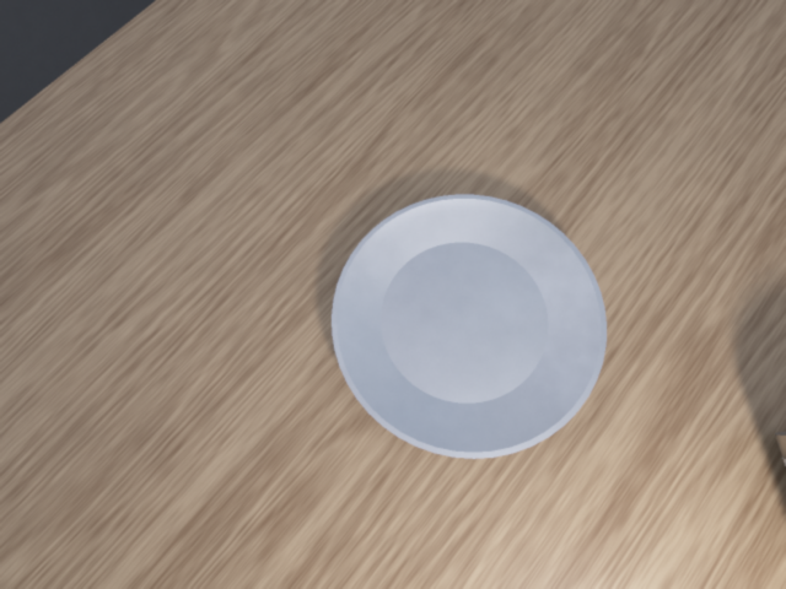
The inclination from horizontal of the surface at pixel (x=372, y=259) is 26°.
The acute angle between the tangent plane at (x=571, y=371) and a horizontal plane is 25°.
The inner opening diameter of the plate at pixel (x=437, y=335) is 0.196 meters.
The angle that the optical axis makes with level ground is 72°.
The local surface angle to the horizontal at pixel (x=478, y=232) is 23°.
